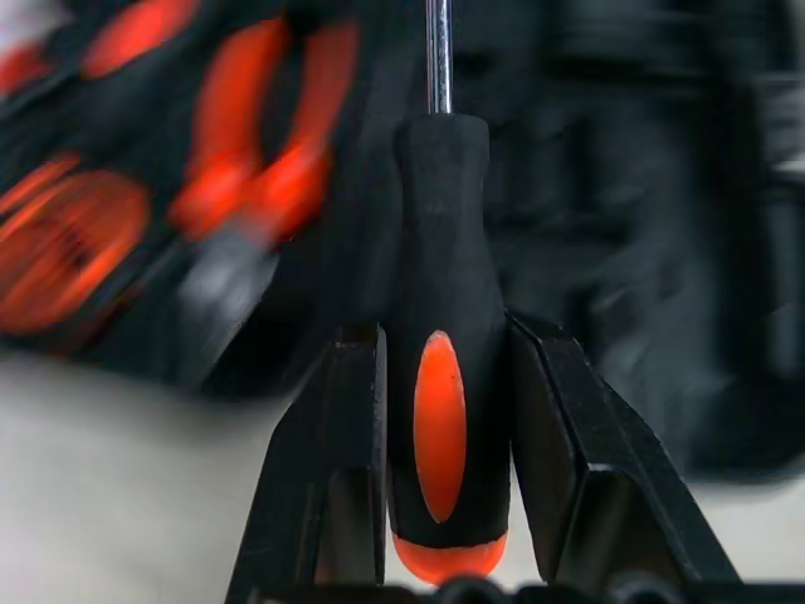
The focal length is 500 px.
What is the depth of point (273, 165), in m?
0.173
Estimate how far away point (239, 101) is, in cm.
18.2
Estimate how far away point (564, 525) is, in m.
0.061
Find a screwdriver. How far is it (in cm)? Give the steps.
Location: (443, 365)
Edges: (397, 292), (500, 290)
Apparent size = √((500 − 397)² + (292 − 290)²) = 103 px
Actual size ≈ 1.7 cm
Depth = focal length × actual size / apparent size = 500 × 1.7 / 103 = 8.3 cm
